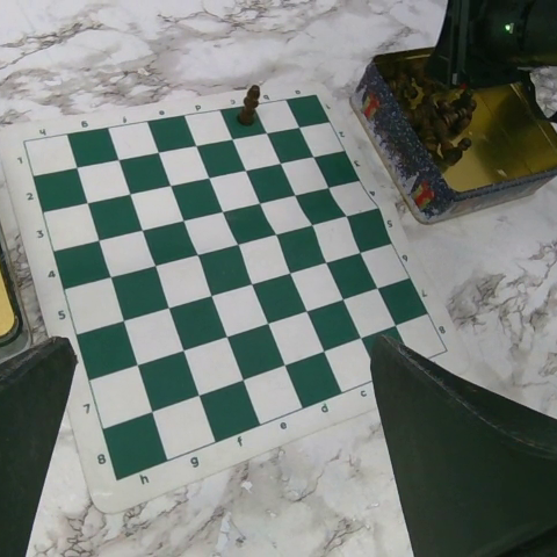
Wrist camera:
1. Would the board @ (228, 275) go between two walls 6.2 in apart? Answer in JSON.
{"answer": false}
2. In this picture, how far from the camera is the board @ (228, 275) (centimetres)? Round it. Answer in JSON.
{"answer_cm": 43}
